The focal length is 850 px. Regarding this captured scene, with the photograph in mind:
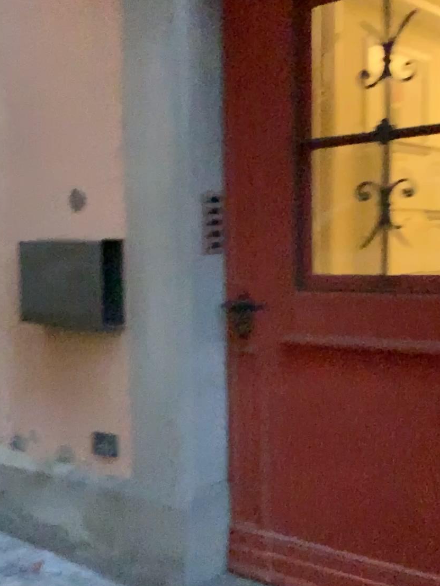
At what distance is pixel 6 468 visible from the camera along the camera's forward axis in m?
3.08

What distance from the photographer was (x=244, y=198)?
262 centimetres

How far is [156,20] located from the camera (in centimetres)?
253

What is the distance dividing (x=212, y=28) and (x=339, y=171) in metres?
1.34

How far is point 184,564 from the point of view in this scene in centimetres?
257

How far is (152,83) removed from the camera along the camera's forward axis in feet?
8.37

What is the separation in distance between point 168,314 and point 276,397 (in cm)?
42

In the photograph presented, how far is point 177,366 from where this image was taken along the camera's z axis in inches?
101

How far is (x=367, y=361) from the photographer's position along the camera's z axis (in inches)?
93.8

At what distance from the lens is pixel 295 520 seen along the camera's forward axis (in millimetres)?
2564

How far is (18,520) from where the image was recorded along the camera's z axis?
3.02 metres

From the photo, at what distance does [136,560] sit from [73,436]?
1.59 feet

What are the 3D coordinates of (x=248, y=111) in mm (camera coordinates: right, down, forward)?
(84, -548, 2589)

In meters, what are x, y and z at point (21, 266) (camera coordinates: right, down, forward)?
(-0.67, -0.09, 2.85)

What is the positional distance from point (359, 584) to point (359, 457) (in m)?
0.36

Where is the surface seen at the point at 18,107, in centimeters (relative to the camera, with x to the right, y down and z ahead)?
(-71, -65, 295)

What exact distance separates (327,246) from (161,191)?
4.56 feet
